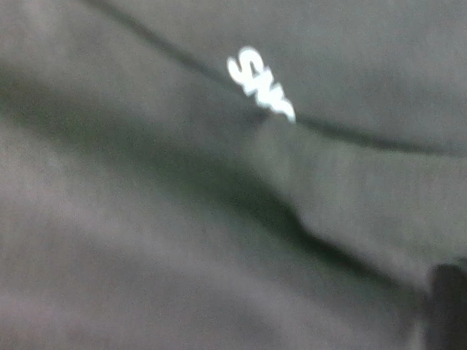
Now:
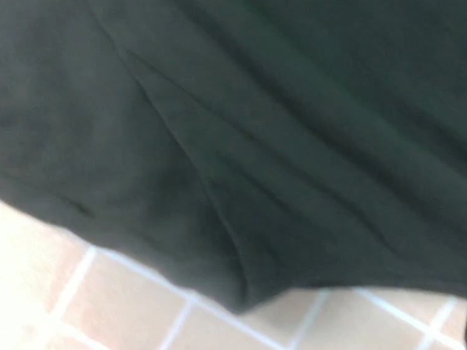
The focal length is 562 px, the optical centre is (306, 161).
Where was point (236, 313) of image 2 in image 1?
out of view
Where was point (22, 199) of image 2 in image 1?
out of view
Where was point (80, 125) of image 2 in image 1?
out of view
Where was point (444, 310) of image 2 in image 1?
out of view
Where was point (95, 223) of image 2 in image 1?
out of view
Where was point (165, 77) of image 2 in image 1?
out of view
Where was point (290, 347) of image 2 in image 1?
out of view
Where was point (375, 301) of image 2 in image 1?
out of view
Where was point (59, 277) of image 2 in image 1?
out of view
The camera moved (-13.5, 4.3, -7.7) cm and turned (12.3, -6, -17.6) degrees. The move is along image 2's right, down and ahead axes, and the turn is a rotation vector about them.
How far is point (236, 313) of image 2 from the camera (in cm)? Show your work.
In image 1: out of view, so can't triangulate
Depth ≈ 24.3 cm
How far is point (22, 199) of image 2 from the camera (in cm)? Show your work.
In image 1: out of view, so can't triangulate
Depth ≈ 24.4 cm
